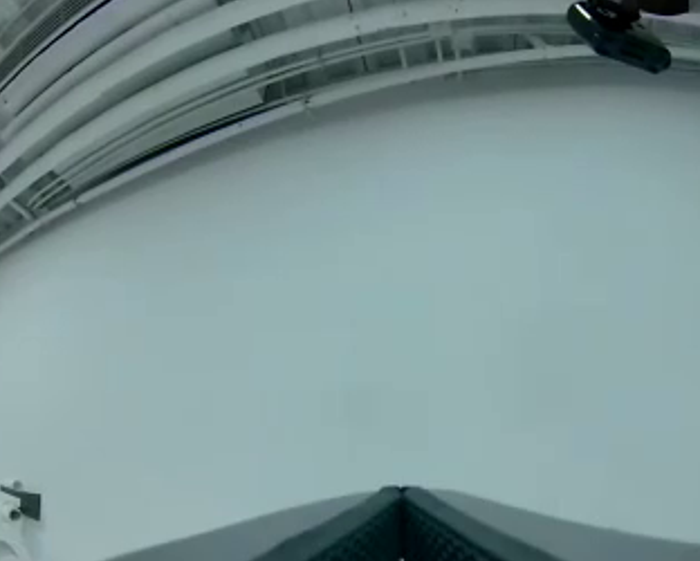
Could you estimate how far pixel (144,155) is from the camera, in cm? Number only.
149.5
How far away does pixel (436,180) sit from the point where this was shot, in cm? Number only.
99.9
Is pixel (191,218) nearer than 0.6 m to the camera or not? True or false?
False.
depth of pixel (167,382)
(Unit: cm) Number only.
88.6
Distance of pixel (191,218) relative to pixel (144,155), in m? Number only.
0.592
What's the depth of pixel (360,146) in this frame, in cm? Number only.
117.5
